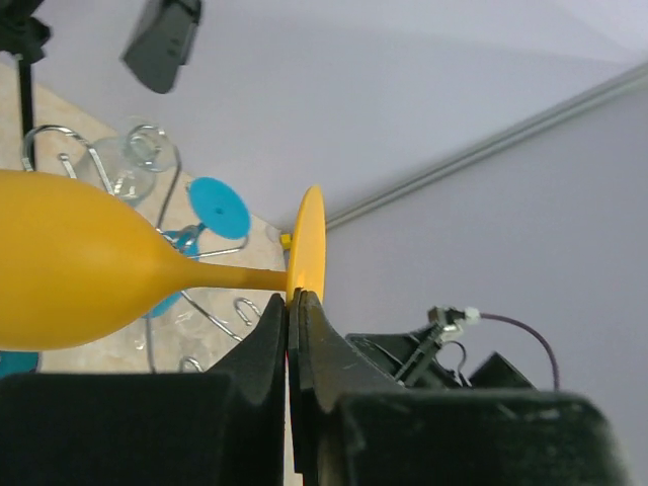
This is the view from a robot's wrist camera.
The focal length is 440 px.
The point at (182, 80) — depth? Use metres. 0.763m.
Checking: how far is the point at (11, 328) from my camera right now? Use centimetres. 10.8cm.
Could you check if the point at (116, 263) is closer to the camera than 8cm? No.
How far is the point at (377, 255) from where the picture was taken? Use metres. 1.135m.
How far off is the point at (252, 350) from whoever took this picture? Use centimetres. 9.1cm.
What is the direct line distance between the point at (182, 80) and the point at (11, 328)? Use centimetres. 74.5cm.
